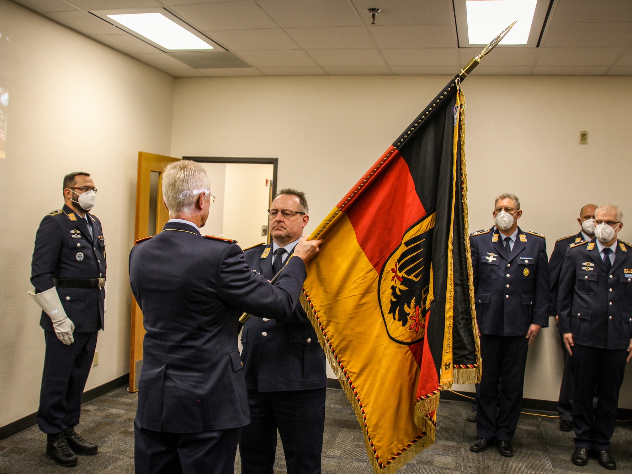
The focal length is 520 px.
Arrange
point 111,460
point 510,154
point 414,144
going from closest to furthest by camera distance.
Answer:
point 414,144
point 111,460
point 510,154

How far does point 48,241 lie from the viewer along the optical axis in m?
3.15

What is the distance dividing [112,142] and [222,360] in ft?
10.9

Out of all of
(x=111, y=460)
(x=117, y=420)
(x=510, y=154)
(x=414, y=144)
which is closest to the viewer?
(x=414, y=144)

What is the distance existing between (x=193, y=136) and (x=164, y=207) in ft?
2.81

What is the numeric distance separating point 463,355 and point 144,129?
159 inches

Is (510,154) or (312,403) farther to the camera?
(510,154)

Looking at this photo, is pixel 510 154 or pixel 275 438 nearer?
pixel 275 438

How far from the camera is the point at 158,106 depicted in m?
5.09

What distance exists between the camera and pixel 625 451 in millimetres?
3588

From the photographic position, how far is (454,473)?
315cm

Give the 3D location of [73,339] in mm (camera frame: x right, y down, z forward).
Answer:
(-1496, 632, 3233)

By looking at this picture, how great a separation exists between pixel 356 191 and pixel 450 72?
3.21 meters

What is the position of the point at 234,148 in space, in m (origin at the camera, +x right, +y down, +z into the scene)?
(-0.81, -0.88, 5.20)

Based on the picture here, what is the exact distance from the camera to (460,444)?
3615mm

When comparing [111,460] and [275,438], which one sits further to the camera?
[111,460]

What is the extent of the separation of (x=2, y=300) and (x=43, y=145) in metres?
1.11

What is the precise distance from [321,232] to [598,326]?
2.39 m

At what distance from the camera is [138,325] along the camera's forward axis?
4.65 metres

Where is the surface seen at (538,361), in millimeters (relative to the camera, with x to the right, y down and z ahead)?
(1944, 1088, 4492)

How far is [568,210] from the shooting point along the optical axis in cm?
448

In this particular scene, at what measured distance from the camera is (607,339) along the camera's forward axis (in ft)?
11.0

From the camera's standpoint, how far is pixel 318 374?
80.7 inches
